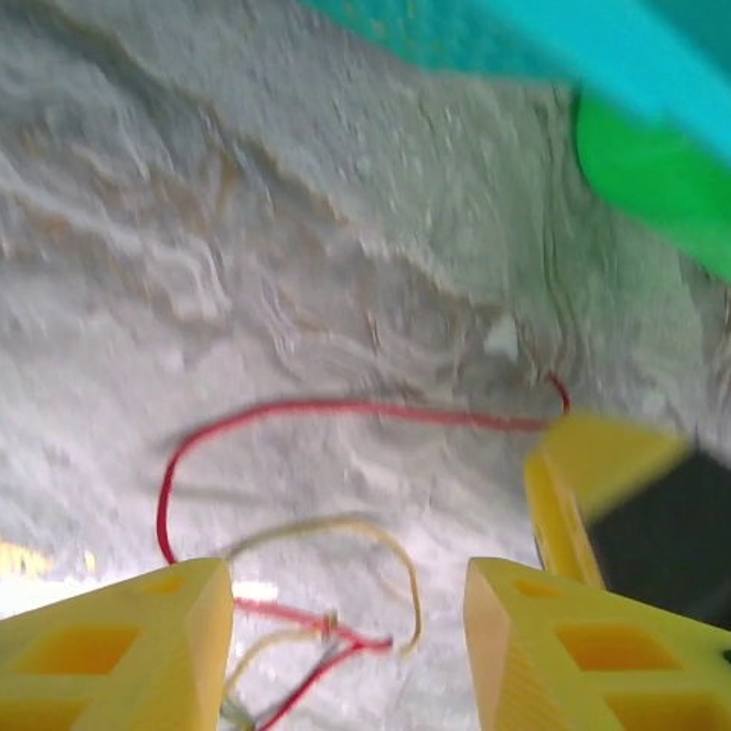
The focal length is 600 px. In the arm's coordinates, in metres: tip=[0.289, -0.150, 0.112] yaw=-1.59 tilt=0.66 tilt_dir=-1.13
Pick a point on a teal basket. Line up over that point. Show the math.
Teal basket: pixel (695, 54)
Going straight down, the gripper lands at: (153, 439)
Gap right in the picture ≈ 0.070 m
Gap up in the picture ≈ 0.088 m
Picture right, in the arm's axes = (cos(yaw), sin(yaw)) = (cos(-1.59), sin(-1.59)) = (-0.019, -1.000)
Picture up, in the arm's axes = (-sin(yaw), cos(yaw)) = (1.000, -0.019)
Move = gap right × picture right + gap up × picture up = 0.070 × (-0.019, -1.000) + 0.088 × (1.000, -0.019) = (0.087, -0.072) m
Goal = tip + move = (0.289, -0.150) + (0.087, -0.072) = (0.376, -0.222) m
Distance to move = √(0.087² + (-0.072)²) = 0.113 m
Lined up before moving (within 0.02 m)? 0.113 ≥ 0.02, so no
